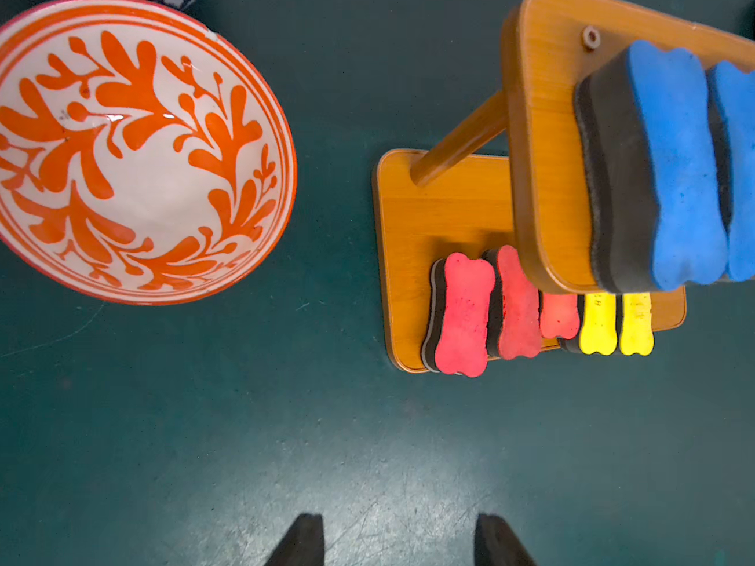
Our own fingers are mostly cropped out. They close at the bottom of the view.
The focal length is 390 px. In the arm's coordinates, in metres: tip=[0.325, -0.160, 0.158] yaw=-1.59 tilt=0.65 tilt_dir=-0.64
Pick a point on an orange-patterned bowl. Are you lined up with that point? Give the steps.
Orange-patterned bowl: at (126, 149)
Where the gripper would land if it went straight down: (299, 421)
Gap right in the picture: about -0.085 m
Gap up in the picture: about 0.131 m
Picture right, in the arm's axes = (cos(yaw), sin(yaw)) = (cos(-1.59), sin(-1.59)) = (-0.019, -1.000)
Picture up, in the arm's axes = (-sin(yaw), cos(yaw)) = (1.000, -0.019)
Move = gap right * picture right + gap up * picture up = -0.085 * (-0.019, -1.000) + 0.131 * (1.000, -0.019) = (0.133, 0.083) m
New position = tip + move = (0.325, -0.160) + (0.133, 0.083) = (0.458, -0.077) m
Length of the move = sqrt(0.133^2 + 0.083^2) = 0.157 m
Lined up (within 0.02 m)? 0.157 >= 0.02, so no
